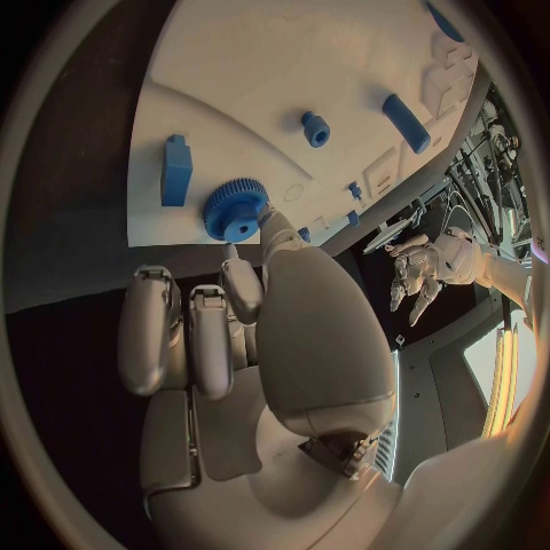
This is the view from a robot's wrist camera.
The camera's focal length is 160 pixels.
[request] Which object lies further away from the lens, the spot at pixel (172, 154) or the spot at pixel (193, 205)?
[reply] The spot at pixel (193, 205)
[request] Which object lies further away from the lens, the spot at pixel (196, 130) or the spot at pixel (375, 202)?
[reply] The spot at pixel (375, 202)
[request] What's the camera's distance to the spot at pixel (257, 152), in cm?
[reply] 9.5 centimeters
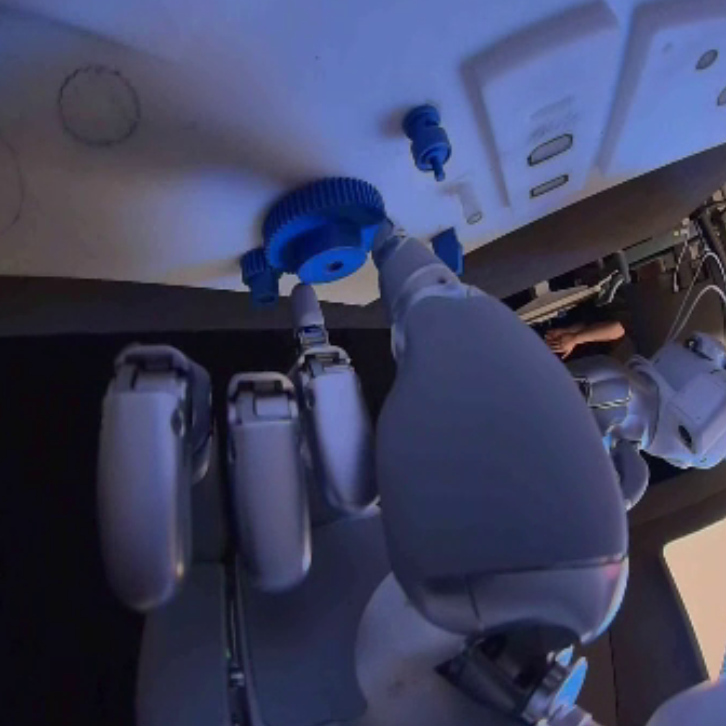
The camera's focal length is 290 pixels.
[request] Which object lies further away from the lens, the spot at pixel (256, 171) or the spot at pixel (456, 42)?
[reply] The spot at pixel (256, 171)
[request] Which object lies further away from the lens, the spot at pixel (154, 204) or the spot at pixel (431, 193)?
[reply] The spot at pixel (431, 193)
[request] What's the camera's distance to the spot at pixel (450, 217), in cm?
[reply] 16.9 centimeters
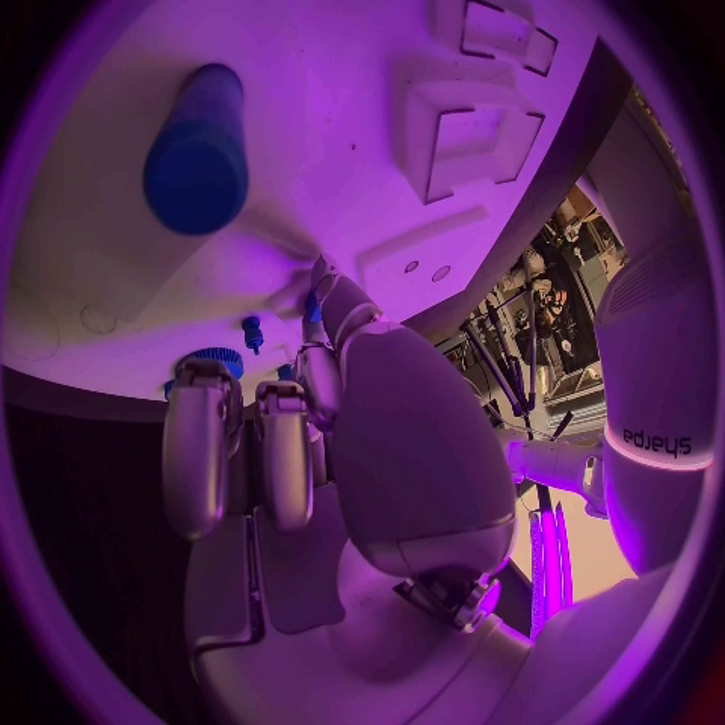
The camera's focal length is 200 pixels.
[request] Which object lies further away from the lens, the spot at pixel (431, 198) or the spot at pixel (502, 206)?
[reply] The spot at pixel (502, 206)
[request] Which object lies further away from the lens, the spot at pixel (358, 256) or the spot at pixel (515, 388)?
[reply] The spot at pixel (515, 388)
[request] What's the camera's distance to the spot at pixel (426, 147), in cm?
[reply] 6.1 centimeters
